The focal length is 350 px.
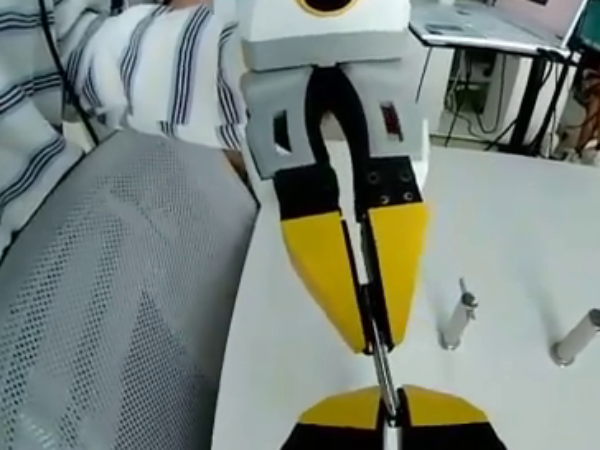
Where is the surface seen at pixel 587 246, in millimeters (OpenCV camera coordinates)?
(347, 25, 321)

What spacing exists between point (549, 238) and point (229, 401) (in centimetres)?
38.1

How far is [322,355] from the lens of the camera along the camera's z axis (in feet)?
0.870

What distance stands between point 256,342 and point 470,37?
49.4 centimetres

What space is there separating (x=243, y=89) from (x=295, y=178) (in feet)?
0.193

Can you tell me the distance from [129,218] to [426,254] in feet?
0.927

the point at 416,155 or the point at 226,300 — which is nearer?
the point at 416,155

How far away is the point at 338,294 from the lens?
10.8 cm

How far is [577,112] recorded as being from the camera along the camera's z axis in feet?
5.471

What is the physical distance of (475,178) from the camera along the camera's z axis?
0.426m

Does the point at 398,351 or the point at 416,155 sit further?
the point at 398,351

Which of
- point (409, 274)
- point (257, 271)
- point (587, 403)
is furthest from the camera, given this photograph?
point (257, 271)

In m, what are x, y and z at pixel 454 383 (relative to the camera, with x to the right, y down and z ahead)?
(0.115, 0.124, 0.232)

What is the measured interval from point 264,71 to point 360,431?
14.7 cm

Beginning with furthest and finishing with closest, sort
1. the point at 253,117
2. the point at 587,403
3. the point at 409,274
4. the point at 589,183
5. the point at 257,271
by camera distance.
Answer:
the point at 589,183 → the point at 257,271 → the point at 587,403 → the point at 253,117 → the point at 409,274

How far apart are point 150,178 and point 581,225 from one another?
505mm

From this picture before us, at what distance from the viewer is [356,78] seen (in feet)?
0.485

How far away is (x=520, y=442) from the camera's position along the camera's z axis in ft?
0.607

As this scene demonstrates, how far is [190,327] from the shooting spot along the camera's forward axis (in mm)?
297

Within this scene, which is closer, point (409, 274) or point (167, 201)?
point (409, 274)

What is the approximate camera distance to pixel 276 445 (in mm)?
213

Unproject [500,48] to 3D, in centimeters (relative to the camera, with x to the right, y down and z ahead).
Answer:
(28.8, -27.6, 41.8)

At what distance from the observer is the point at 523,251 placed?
0.326m
